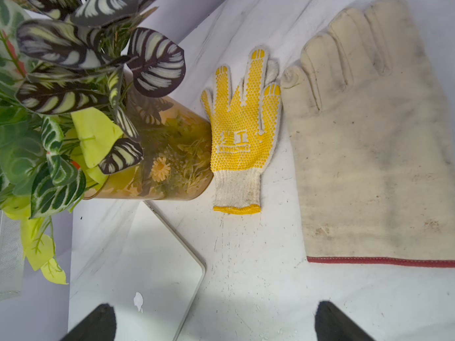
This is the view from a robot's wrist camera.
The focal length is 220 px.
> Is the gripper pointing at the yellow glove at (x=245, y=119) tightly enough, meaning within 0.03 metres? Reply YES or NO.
NO
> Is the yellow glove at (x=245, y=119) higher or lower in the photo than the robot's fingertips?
higher
